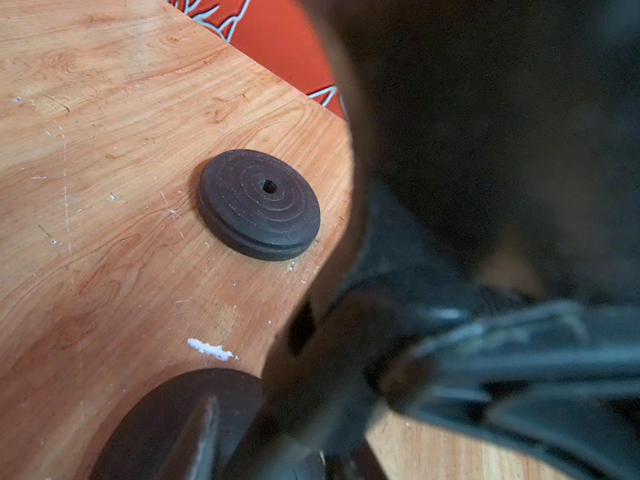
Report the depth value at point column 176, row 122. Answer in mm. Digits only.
313

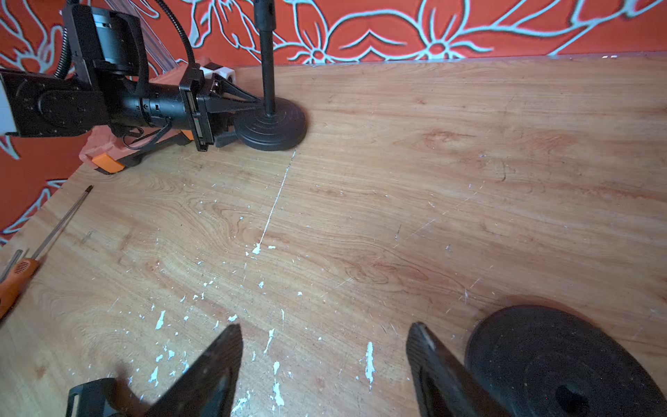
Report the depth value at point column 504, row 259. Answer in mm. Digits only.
221

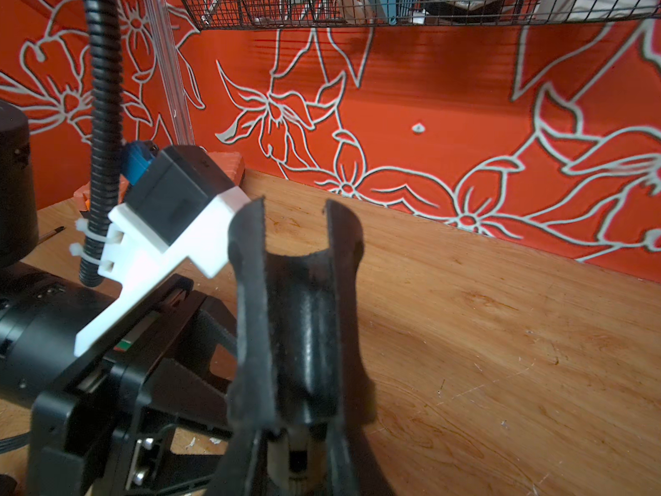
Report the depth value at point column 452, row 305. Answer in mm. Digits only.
367

